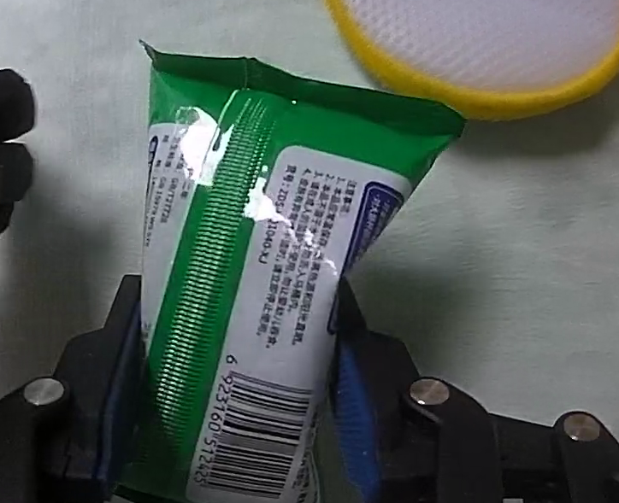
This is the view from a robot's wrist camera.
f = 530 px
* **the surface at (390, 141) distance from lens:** 107 mm
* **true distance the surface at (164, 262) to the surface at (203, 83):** 40 mm
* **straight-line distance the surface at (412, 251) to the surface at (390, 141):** 53 mm
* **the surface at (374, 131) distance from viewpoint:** 106 mm
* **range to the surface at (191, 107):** 108 mm
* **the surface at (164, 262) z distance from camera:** 101 mm
